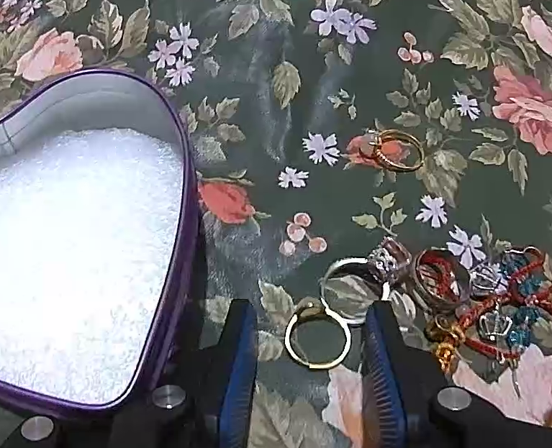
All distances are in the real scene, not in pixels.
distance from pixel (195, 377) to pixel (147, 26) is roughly fifteen centimetres
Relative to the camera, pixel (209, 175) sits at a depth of fifteen centimetres.
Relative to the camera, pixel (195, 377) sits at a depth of nine centimetres.
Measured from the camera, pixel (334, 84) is seventeen centimetres away.
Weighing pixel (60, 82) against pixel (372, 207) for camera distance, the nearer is pixel (60, 82).
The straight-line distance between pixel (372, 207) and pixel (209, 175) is six centimetres.
